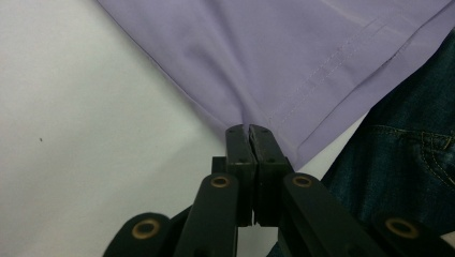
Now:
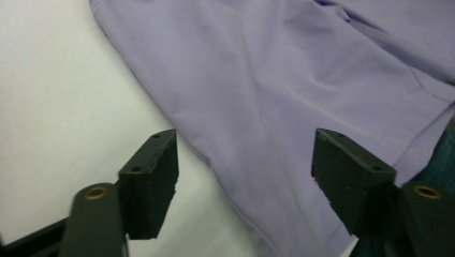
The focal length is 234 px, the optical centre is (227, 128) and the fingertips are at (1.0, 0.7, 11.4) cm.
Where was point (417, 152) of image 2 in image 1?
[420, 46]
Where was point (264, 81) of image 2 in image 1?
out of view
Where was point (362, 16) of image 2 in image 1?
out of view
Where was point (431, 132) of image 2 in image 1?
[441, 20]
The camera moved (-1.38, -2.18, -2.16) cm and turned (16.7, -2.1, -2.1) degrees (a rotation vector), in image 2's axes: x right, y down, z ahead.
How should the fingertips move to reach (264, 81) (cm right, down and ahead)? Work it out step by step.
Same point in image 1: out of view, so can't triangulate
Depth ≈ 19.7 cm
Right of the camera = (x - centre x) * depth / focal length = (264 - 227) * 19.7 / 234 = 3.1 cm
Down from the camera = (y - centre y) * depth / focal length = (81 - 128) * 19.7 / 234 = -4.0 cm
Offset = (right, down, depth) - fingertips = (3.1, -4.0, 19.7) - (1.0, 0.7, 11.4) = (2.1, -4.7, 8.3) cm
If I closed now, would that point be between the fingertips? no
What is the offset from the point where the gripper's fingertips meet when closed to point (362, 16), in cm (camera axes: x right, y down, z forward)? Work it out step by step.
Same point in image 1: out of view, so can't triangulate
Depth ≈ 23.7 cm
Right of the camera ≈ 13.9 cm
Down from the camera ≈ -11.6 cm
Offset = (right, down, depth) - fingertips = (13.9, -11.6, 23.7) - (1.0, 0.7, 11.4) = (12.9, -12.3, 12.3) cm
If I closed now, would that point be between the fingertips? no
